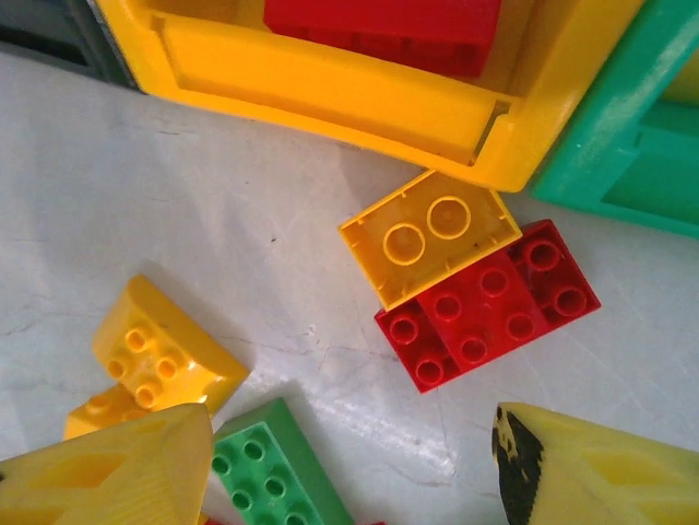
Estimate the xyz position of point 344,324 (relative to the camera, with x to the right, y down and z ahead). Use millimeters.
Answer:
(0, 23, 168)

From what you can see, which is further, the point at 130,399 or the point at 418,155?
the point at 130,399

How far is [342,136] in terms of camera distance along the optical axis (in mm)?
124

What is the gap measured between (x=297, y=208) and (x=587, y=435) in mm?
120

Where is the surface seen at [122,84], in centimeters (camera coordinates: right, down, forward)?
(-7.0, -5.7, 13.5)

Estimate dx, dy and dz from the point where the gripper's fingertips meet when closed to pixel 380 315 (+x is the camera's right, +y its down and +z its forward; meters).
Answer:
(0.011, -0.018, 0.052)

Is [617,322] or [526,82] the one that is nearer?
[526,82]

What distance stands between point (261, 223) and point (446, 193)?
7.3cm

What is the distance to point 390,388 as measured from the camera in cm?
16.8

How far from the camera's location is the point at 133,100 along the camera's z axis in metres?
0.171

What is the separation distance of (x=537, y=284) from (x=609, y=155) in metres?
0.048

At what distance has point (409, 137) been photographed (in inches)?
4.59

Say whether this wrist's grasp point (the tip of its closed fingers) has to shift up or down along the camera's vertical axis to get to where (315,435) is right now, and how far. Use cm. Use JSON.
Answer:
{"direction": "down", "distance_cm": 3.6}

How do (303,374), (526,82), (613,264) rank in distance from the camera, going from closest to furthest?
(526,82) < (613,264) < (303,374)

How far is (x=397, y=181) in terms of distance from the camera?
0.155 m

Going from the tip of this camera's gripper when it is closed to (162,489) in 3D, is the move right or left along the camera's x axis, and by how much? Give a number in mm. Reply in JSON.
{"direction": "left", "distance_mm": 32}

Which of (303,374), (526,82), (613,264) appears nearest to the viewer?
(526,82)

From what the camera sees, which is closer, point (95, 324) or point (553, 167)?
point (553, 167)

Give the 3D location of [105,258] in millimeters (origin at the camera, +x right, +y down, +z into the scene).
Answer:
(-104, -2, 186)

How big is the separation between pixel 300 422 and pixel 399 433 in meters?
0.041

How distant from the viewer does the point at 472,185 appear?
13.1cm

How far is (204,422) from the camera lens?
9.0 centimetres

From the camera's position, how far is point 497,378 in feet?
0.520

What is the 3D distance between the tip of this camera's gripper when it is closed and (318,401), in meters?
0.086

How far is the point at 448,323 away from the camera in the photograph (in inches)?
5.48

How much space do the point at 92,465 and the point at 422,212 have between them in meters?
0.107

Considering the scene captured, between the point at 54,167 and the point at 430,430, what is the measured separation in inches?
7.58
